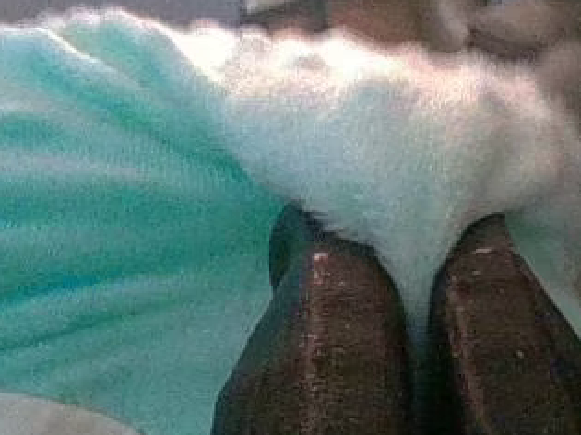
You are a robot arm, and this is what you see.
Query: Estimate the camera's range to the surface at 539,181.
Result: 0.090 m or so.
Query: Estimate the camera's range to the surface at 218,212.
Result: 0.112 m or so.
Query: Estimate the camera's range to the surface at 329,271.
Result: 0.073 m or so.
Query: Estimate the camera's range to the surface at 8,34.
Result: 0.134 m or so.
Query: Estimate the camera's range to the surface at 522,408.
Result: 0.062 m or so.
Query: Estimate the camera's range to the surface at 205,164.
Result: 0.113 m or so.
